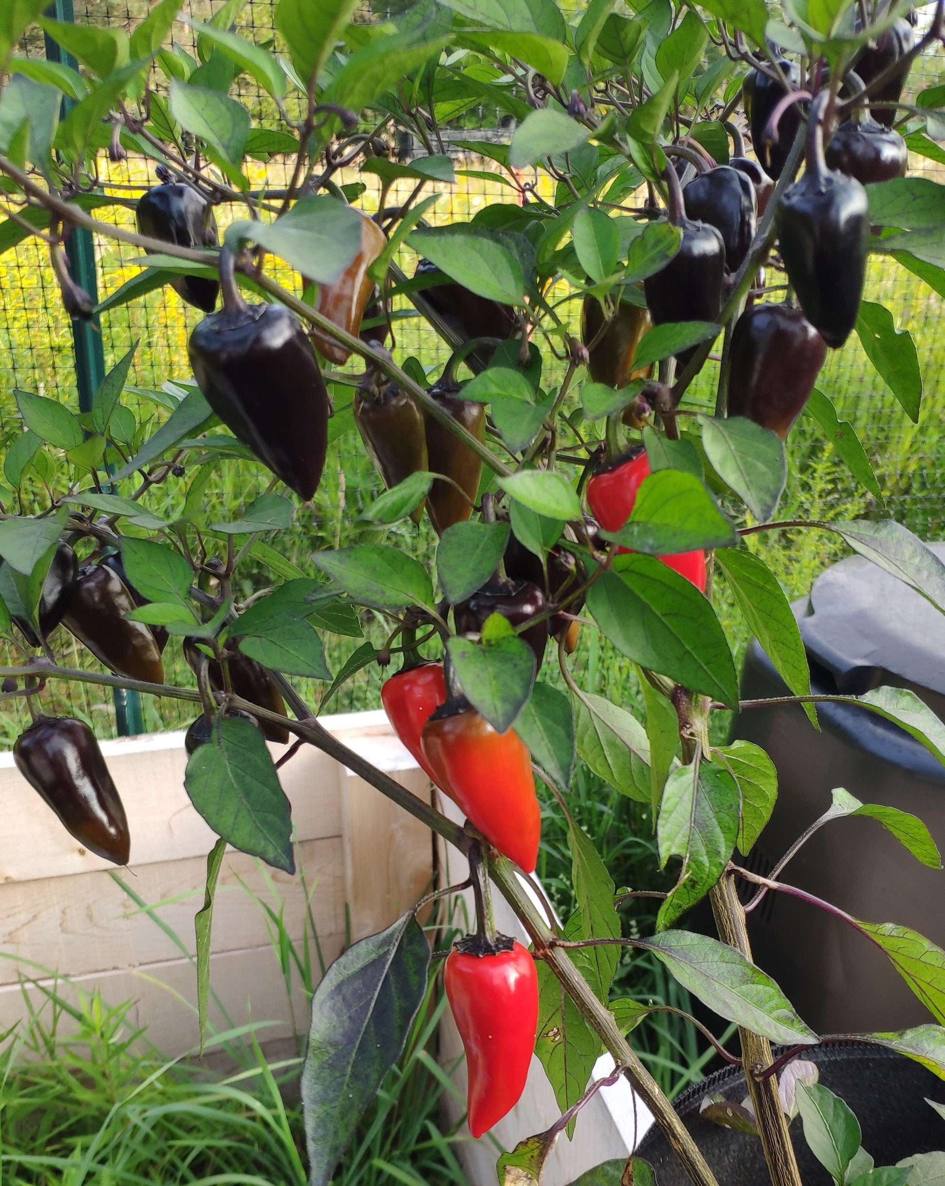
Quick one: depth of the hanging chili pepper at column 825, row 239 (m)? Answer: ~0.372 m
Quick one: depth of the red ripe pepper at column 495, row 1024 (m)? Answer: ~0.498 m
Quick one: depth of the pepper plant branch at column 747, row 267 (m)? Answer: ~0.434 m
Quick one: depth of the surface at column 517, row 784 (m)? Answer: ~0.459 m
